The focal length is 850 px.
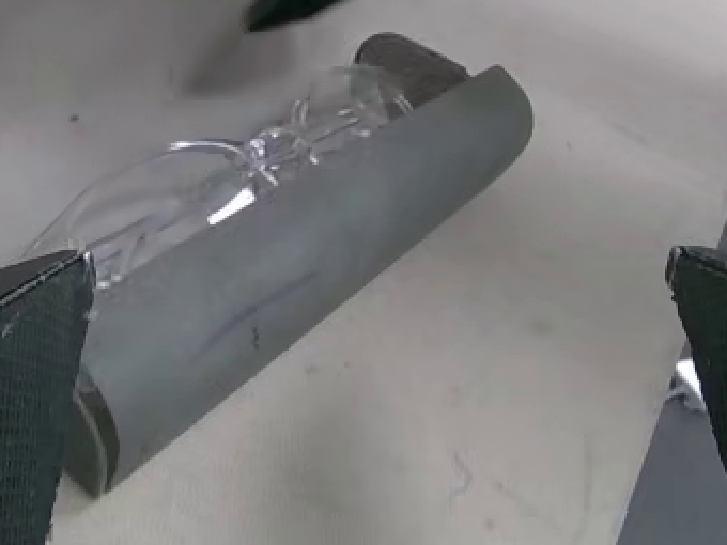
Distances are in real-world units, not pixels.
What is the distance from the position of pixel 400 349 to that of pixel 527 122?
0.100m

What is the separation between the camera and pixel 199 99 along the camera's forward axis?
214mm

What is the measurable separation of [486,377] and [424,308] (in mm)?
22

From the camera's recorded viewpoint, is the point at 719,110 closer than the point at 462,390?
No

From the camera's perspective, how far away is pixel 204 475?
14.3 cm

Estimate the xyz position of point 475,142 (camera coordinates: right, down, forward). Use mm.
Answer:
(30, -35, 225)

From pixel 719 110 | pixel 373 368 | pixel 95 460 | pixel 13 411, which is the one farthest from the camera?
pixel 719 110

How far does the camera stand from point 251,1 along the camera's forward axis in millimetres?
216

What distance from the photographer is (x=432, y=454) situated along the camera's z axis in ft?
0.534

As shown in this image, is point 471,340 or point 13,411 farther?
point 471,340

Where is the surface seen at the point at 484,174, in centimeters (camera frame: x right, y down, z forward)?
(3.3, -2.7, 22.9)

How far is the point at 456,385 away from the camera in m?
0.179

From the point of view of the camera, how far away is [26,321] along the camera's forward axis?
0.080 meters

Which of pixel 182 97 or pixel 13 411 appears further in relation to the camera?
pixel 182 97

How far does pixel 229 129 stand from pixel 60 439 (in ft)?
0.432

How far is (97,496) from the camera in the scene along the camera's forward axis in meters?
0.132

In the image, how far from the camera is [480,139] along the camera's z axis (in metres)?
0.227

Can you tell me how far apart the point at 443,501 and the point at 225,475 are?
0.130 feet

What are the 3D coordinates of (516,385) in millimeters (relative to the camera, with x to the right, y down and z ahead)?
(32, 24, 184)

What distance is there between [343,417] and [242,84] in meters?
0.105

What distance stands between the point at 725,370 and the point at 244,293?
0.297 ft

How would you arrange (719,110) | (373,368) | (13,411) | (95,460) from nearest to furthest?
(13,411), (95,460), (373,368), (719,110)

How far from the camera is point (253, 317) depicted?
16.0 cm
